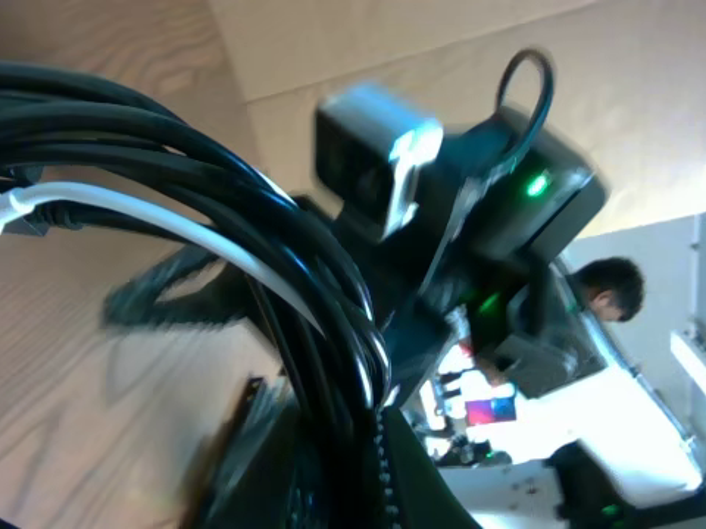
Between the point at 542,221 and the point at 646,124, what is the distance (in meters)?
0.75

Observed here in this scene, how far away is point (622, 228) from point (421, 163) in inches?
35.26

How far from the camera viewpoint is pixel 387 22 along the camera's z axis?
0.77 m

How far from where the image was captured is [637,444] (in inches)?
13.10

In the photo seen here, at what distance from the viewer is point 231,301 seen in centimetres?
20.9

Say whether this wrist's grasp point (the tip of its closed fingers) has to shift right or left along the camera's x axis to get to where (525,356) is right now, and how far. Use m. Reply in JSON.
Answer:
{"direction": "right", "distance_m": 0.099}

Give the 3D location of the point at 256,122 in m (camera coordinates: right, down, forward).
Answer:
(-0.177, -0.259, 0.870)

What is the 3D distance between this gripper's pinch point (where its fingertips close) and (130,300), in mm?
111

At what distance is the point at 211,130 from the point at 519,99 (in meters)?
0.51

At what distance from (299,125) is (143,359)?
1.771 ft

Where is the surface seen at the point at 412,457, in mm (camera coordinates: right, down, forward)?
(9, 30, 74)

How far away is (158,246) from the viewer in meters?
0.52

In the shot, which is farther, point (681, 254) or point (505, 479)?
point (681, 254)

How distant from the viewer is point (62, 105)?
0.296 ft

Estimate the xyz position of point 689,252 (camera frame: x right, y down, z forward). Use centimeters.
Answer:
(244.2, -9.1, 348.7)

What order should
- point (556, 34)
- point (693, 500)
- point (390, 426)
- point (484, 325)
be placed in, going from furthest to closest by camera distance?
point (556, 34) → point (693, 500) → point (484, 325) → point (390, 426)

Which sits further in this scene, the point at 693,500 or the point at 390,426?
the point at 693,500

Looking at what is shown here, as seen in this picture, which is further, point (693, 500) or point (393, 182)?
point (693, 500)

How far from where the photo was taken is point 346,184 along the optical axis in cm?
18.1

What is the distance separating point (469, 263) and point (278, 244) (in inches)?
7.15

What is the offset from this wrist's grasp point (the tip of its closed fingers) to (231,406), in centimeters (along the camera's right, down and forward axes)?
(-15.5, 15.0, 52.2)

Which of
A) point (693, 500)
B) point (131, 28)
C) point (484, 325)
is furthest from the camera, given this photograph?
point (131, 28)

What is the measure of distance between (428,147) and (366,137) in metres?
0.02

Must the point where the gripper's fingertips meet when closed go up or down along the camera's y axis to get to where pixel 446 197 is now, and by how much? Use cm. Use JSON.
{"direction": "up", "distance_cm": 5.8}

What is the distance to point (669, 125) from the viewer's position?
821mm

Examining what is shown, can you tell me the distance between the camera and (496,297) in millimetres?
278

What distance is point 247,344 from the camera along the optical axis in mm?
697
